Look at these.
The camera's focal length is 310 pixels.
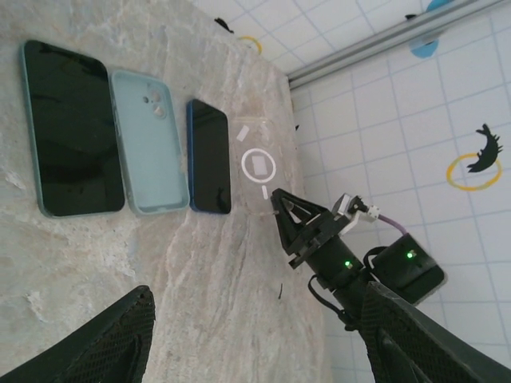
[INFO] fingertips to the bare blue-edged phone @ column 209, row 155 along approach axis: 31.1 centimetres
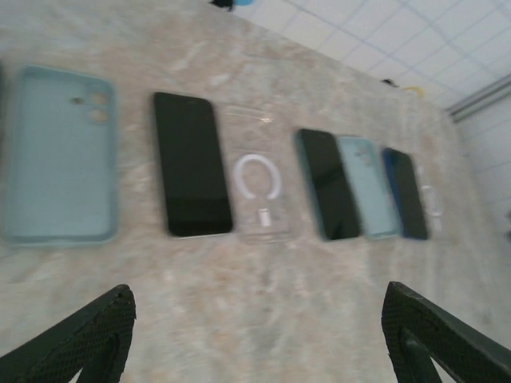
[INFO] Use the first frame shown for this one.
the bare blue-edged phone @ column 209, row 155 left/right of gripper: left
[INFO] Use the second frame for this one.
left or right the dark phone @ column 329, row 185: right
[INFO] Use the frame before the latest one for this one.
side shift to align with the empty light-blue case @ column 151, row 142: left 11.5 centimetres
